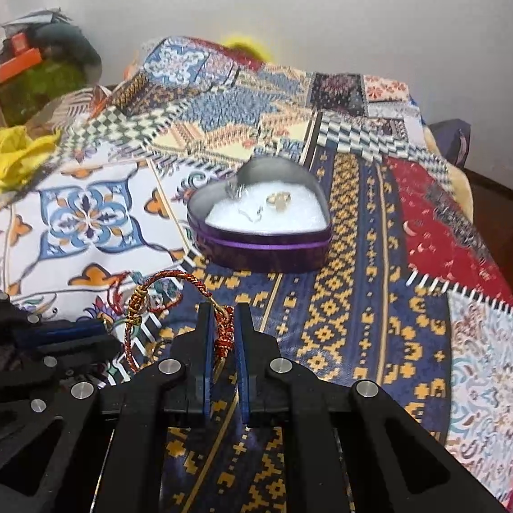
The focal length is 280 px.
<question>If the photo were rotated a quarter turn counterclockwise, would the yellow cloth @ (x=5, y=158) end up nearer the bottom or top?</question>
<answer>bottom</answer>
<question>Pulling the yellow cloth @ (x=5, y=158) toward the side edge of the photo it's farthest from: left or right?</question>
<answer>right</answer>
